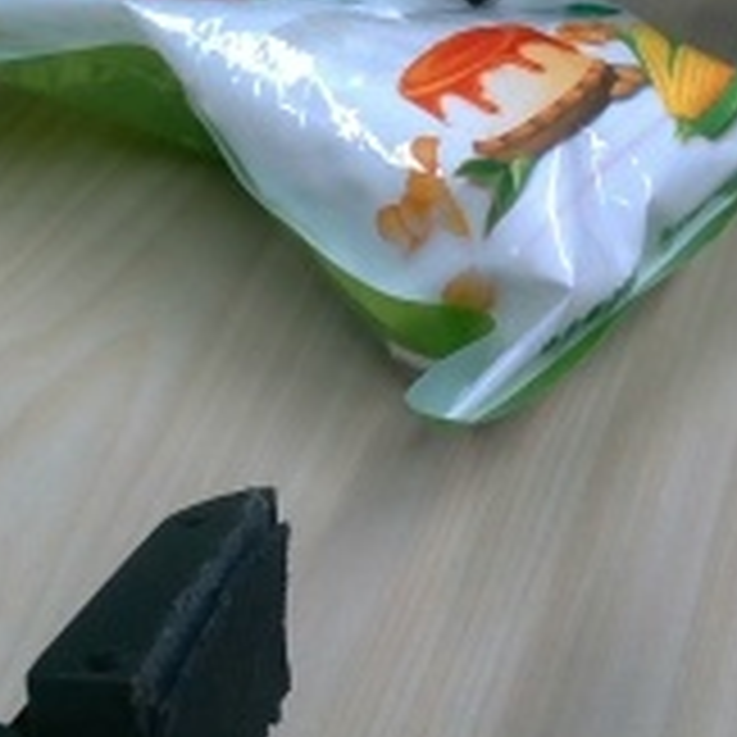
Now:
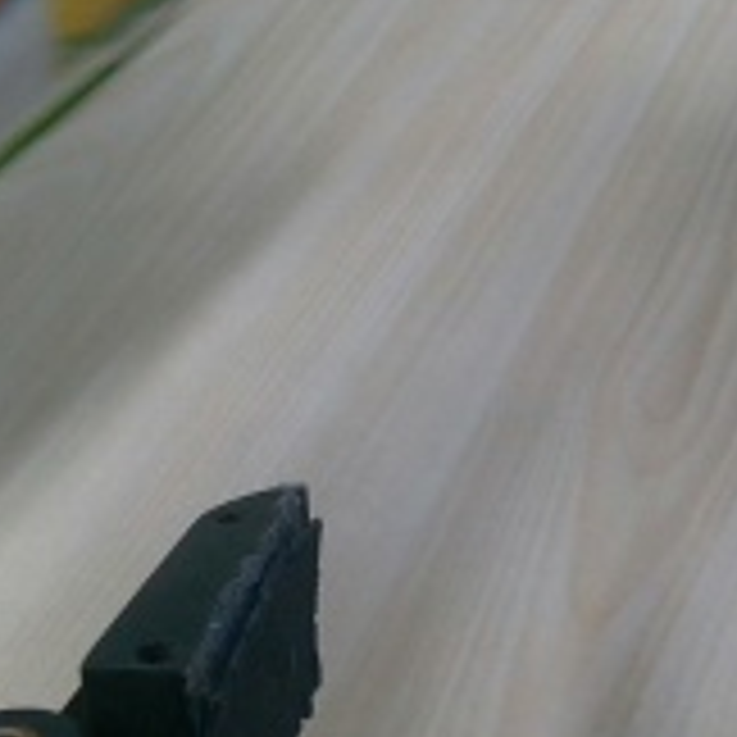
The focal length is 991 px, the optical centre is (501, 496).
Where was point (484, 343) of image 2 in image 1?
out of view
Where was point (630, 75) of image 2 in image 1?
[707, 393]
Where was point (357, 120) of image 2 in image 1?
[352, 485]
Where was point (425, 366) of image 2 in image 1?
out of view
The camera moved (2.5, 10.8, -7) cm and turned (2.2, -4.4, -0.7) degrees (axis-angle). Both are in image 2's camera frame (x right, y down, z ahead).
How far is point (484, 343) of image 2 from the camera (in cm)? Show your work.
In image 1: out of view, so can't triangulate
Depth by eye ≈ 22.2 cm
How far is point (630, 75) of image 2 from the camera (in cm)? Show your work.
In image 1: (707, 393)
Lens distortion: small
Without the rotation = (707, 393) rotated by (-2.2, 4.4, 0.7) degrees = (788, 433)
Shift in y = 433 − 75 = 358 px
Pixels from centre = 433 − 496 = -63 px
Depth = (focal length × move down − pixels from centre × move ahead) / shift = (991 × 10.8 − (-63) × (-7)) / 358 = (10702.8 − 441) / 358 = 10261.8 / 358 = 28.7 cm
